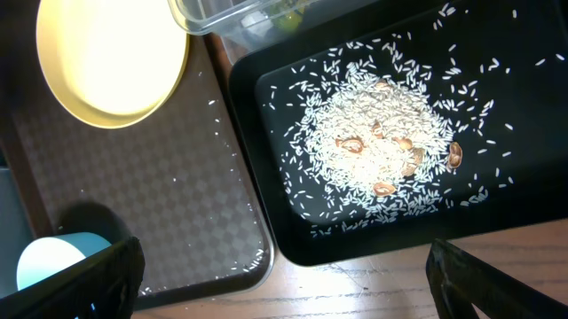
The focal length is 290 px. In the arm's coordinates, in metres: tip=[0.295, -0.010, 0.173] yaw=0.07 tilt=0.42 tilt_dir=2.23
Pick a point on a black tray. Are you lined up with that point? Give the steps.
Black tray: at (525, 39)
Spot straight below the gripper: (328, 180)
Gap right in the image ≈ 0.149 m
Gap up in the image ≈ 0.117 m
Image right, in the arm's axes = (cos(yaw), sin(yaw)) = (cos(0.07), sin(0.07)) = (0.998, 0.070)
Image up, in the arm's axes = (-sin(yaw), cos(yaw)) = (-0.070, 0.998)
Move = gap right × image right + gap up × image up = 0.149 × (0.998, 0.070) + 0.117 × (-0.070, 0.998) = (0.141, 0.127) m
Target = tip + move = (0.295, -0.010) + (0.141, 0.127) = (0.436, 0.117) m
Length of the move = √(0.141² + 0.127²) = 0.190 m
Lined up (within 0.02 m)? 0.190 ≥ 0.02, so no
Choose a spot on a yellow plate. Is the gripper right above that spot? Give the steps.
Yellow plate: at (113, 42)
Spot straight below the gripper: (328, 180)
Gap right in the image ≈ -0.231 m
Gap up in the image ≈ 0.139 m
Image right, in the arm's axes = (cos(yaw), sin(yaw)) = (cos(0.07), sin(0.07)) = (0.998, 0.070)
Image up, in the arm's axes = (-sin(yaw), cos(yaw)) = (-0.070, 0.998)
Move = gap right × image right + gap up × image up = -0.231 × (0.998, 0.070) + 0.139 × (-0.070, 0.998) = (-0.240, 0.123) m
Target = tip + move = (0.295, -0.010) + (-0.240, 0.123) = (0.055, 0.113) m
Length of the move = √((-0.240)² + 0.123²) = 0.270 m
Lined up (within 0.02 m)? 0.270 ≥ 0.02, so no
